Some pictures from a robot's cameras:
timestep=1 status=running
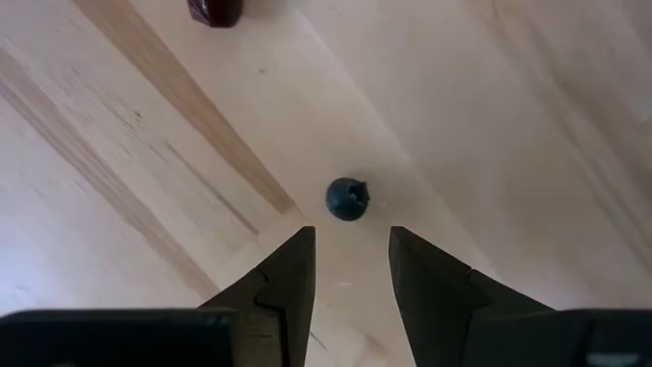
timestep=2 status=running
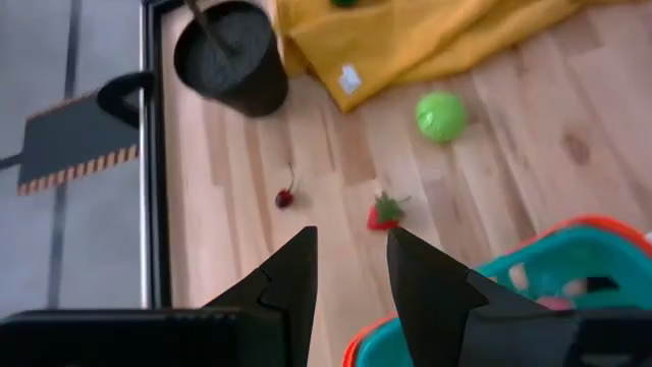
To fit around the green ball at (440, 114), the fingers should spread 5.1cm.
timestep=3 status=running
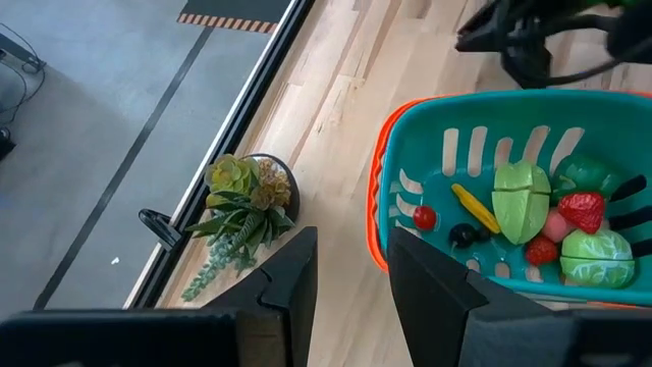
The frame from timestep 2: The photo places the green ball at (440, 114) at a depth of 33.3cm.
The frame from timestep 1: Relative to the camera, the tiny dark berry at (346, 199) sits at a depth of 11.5cm.
